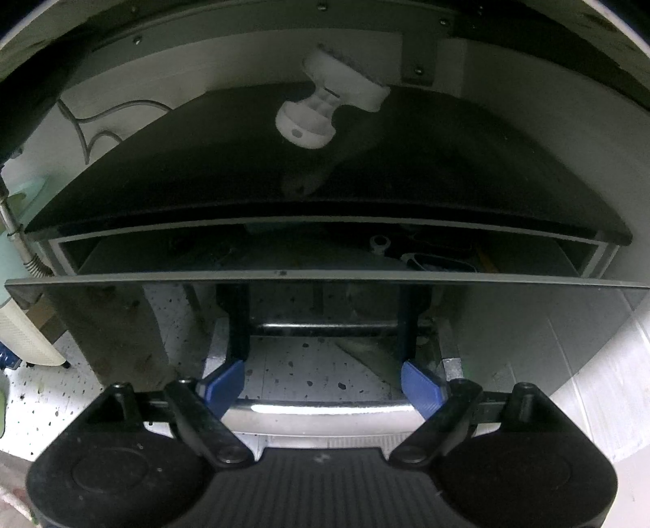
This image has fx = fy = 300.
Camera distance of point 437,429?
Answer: 7 centimetres.
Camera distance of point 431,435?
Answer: 6 centimetres.
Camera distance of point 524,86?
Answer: 25 centimetres.
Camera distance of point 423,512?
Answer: 4 centimetres.
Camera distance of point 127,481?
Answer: 4 centimetres.
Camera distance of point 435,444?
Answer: 6 centimetres.
